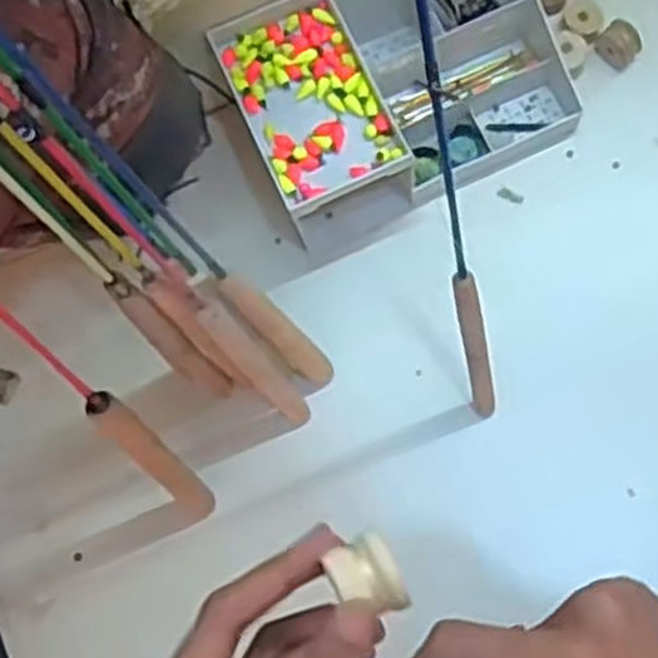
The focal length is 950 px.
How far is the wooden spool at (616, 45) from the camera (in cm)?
72.9
